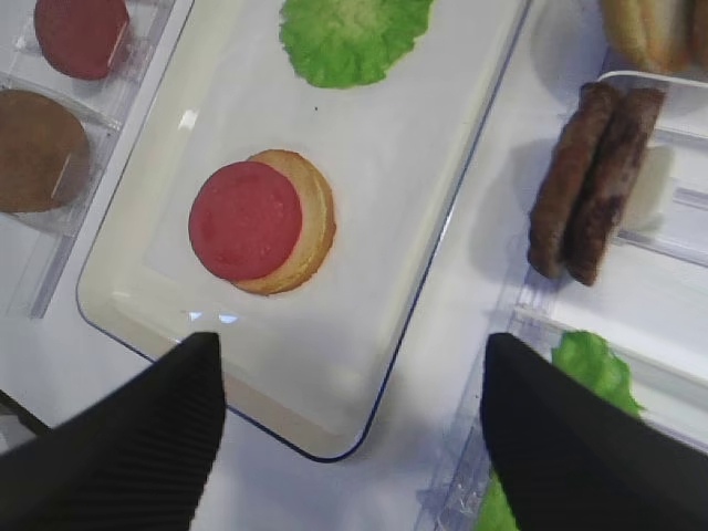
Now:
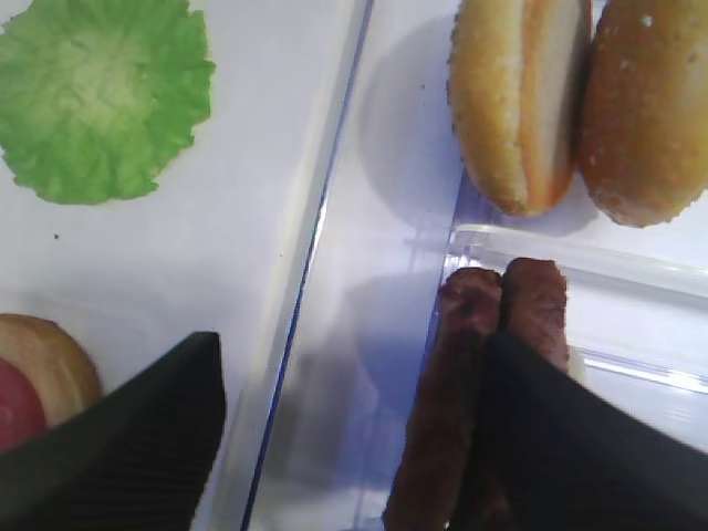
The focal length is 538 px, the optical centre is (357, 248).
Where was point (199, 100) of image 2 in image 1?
[421, 20]
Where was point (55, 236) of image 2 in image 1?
[315, 108]
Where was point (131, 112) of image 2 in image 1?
[374, 29]
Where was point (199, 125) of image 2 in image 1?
[419, 37]
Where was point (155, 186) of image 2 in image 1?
[384, 76]
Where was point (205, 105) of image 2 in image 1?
[424, 23]
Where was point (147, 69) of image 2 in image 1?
[387, 1]
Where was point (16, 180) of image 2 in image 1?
[295, 73]
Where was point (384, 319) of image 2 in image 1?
[534, 168]
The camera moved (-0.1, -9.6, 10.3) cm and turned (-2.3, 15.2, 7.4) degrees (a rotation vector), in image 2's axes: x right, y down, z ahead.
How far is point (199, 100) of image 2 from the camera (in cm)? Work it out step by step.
Same point in image 1: (421, 20)
Lens distortion: small
Corrected for the turn = (421, 20) rotated by (2.3, -15.2, -7.4) degrees = (245, -6)
Shift in y = -6 - 100 = -106 px
Pixels from centre = -6 - 248 = -254 px
Depth = (focal length * move down - pixels from centre * move ahead) / shift = (538 * (-9.6) - (-254) * 10.3) / (-106) = (-5164.8 - (-2616.2)) / (-106) = -2548.6 / (-106) = 24.0 cm
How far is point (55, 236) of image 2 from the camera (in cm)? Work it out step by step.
Same point in image 1: (315, 108)
Lens distortion: small
Corrected for the turn = (315, 108) rotated by (2.3, -15.2, -7.4) degrees = (143, 92)
Shift in y = 92 - 236 = -144 px
Pixels from centre = 92 - 248 = -156 px
Depth = (focal length * move down - pixels from centre * move ahead) / shift = (538 * (-9.6) - (-156) * 10.3) / (-144) = (-5164.8 - (-1606.8)) / (-144) = -3558 / (-144) = 24.7 cm
